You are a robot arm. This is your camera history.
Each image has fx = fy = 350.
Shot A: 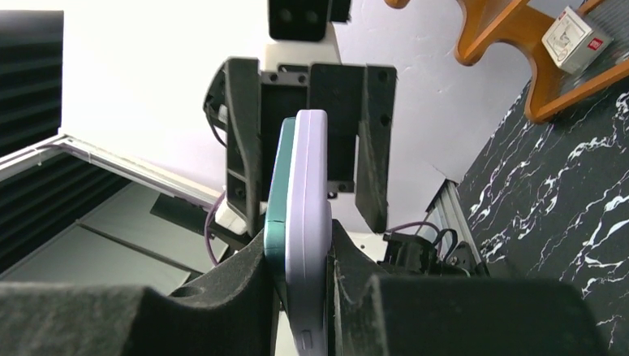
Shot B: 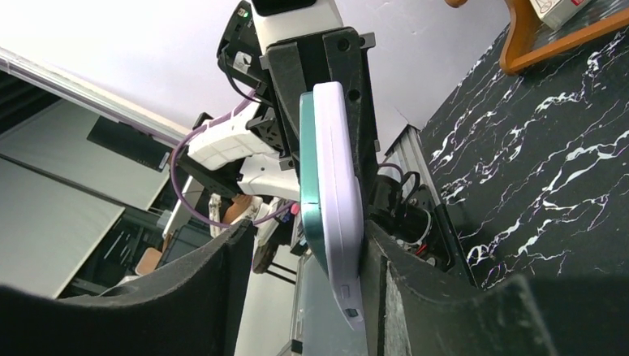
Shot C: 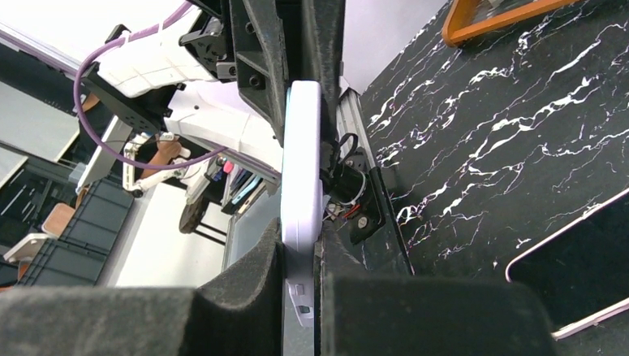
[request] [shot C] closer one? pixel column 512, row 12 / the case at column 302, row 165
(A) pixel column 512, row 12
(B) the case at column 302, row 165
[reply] (B) the case at column 302, row 165
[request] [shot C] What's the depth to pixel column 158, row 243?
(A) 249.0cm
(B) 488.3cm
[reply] (A) 249.0cm
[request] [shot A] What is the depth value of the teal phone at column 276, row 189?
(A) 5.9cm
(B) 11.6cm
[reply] (B) 11.6cm
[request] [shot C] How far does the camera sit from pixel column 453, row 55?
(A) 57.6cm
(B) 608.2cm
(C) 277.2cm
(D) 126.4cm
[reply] (A) 57.6cm
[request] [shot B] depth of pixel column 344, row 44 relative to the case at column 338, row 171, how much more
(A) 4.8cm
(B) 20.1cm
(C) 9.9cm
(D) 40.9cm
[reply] (C) 9.9cm
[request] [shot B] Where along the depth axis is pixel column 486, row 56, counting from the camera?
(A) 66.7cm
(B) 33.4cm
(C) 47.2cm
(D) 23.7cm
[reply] (A) 66.7cm
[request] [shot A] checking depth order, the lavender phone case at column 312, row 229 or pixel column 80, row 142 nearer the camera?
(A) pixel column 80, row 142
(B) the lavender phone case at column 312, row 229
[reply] (B) the lavender phone case at column 312, row 229
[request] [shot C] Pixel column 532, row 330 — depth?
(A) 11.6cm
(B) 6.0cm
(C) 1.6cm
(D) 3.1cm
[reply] (D) 3.1cm
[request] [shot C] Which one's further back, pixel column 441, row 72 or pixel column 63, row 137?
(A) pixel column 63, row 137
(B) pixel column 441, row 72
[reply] (A) pixel column 63, row 137
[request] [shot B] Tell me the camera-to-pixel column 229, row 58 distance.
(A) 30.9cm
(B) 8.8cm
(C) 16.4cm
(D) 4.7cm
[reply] (A) 30.9cm
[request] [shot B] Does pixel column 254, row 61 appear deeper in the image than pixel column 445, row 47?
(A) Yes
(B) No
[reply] (B) No
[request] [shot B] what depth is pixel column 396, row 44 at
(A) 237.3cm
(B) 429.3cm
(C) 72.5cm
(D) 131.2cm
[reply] (C) 72.5cm
